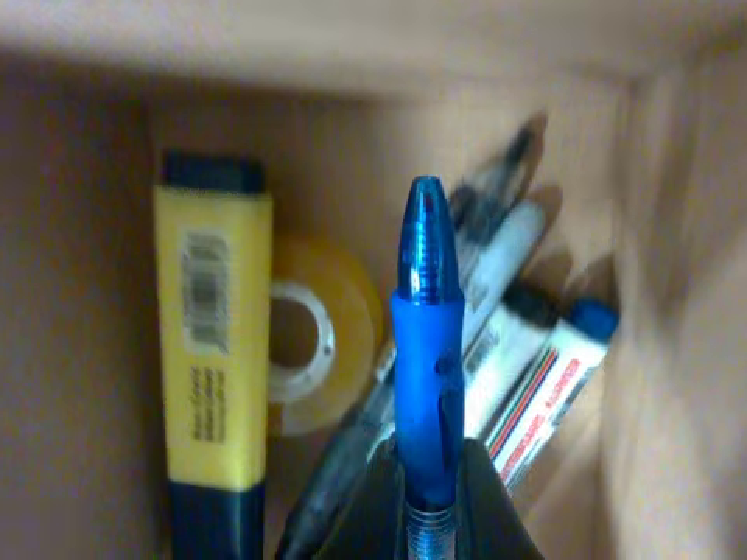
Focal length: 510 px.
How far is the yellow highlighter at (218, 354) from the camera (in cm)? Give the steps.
True span ~ 2.4 cm
Endpoints: (162, 354), (268, 354)
Apparent span = 268 - 162 = 106 px
Depth = focal length * true span / apparent span = 510 * 2.4 / 106 = 11.5 cm
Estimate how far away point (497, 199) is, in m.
0.137
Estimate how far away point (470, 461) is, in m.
0.081
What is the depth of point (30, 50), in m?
0.083
